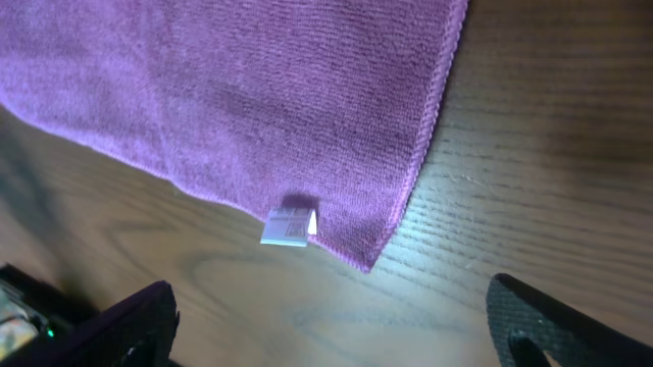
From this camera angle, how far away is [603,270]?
0.12 m

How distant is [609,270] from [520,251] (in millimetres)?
27

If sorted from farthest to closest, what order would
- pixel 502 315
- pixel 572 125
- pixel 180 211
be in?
pixel 180 211 > pixel 572 125 > pixel 502 315

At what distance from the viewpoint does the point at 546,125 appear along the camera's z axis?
0.345 ft

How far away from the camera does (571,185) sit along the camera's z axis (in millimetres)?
109

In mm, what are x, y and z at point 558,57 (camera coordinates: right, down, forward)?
(69, -37, 96)

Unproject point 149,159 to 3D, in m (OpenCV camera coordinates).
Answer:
(-0.109, -0.014, 0.206)

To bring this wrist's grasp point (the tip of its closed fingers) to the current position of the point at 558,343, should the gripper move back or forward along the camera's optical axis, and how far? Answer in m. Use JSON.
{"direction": "back", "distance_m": 0.033}

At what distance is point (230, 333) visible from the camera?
264 millimetres

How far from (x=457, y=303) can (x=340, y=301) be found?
0.06m

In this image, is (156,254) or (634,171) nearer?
(634,171)

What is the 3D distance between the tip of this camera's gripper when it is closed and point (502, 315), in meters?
0.05

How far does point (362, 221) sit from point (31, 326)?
1.714 ft

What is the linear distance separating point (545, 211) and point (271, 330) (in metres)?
0.19

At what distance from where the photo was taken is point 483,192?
123 mm

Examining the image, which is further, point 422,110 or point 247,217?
point 247,217

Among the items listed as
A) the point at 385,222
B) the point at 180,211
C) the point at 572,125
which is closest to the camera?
the point at 572,125

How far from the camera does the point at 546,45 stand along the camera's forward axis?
0.317 feet

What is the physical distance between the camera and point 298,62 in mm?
135

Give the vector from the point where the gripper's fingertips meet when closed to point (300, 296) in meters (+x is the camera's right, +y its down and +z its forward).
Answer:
(-0.014, 0.034, 0.106)

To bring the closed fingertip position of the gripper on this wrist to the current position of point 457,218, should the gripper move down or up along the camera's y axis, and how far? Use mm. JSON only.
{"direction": "up", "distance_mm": 20}

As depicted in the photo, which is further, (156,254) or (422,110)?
(156,254)

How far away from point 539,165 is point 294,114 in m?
0.10

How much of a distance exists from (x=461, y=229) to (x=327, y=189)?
59 mm

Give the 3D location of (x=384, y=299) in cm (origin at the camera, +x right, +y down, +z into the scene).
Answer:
(3.1, 6.0, 17.0)

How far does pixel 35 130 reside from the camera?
26.5 cm

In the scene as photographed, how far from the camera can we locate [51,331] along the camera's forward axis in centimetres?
41.7
